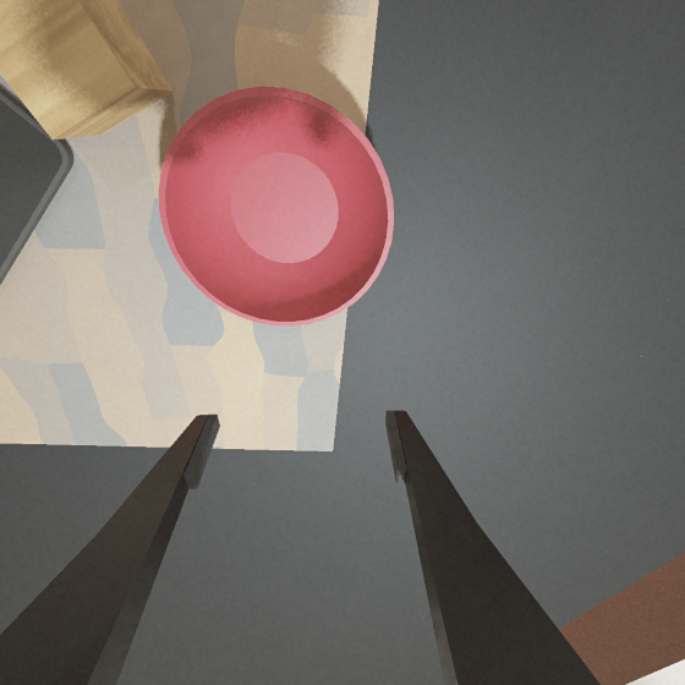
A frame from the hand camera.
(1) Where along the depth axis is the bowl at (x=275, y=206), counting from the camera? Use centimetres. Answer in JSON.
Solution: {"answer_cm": 20.4}
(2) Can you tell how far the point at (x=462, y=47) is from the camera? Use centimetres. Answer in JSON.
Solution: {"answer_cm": 17.4}
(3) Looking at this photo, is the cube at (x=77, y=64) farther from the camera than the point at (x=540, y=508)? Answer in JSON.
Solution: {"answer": false}
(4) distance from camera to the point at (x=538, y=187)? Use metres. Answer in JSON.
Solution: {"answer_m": 0.210}
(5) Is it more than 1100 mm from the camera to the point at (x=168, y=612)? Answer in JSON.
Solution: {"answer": false}
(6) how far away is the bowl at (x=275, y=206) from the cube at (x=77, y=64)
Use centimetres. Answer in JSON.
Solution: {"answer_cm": 9.6}
